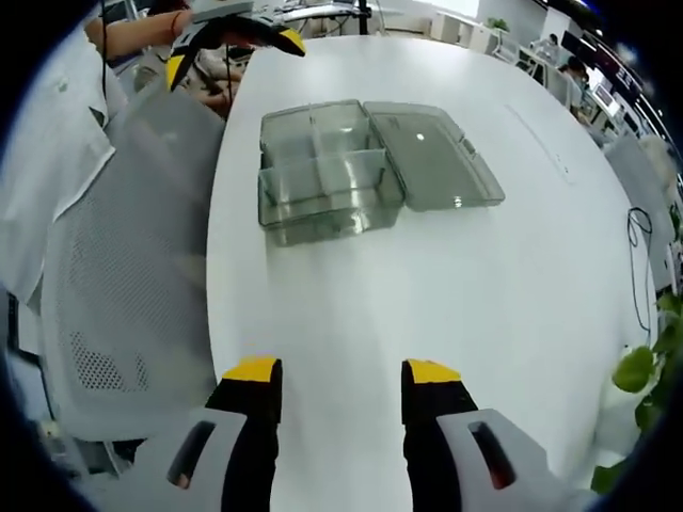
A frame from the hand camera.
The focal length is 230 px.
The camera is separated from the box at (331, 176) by eight inches.
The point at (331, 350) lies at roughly seven inches from the camera.
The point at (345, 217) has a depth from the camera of seven inches.
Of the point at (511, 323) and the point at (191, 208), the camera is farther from the point at (191, 208).
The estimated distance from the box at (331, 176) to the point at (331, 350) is six inches.
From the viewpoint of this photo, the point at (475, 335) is seven inches away.
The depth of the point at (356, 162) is seven inches.
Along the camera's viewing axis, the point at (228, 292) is seven inches out.
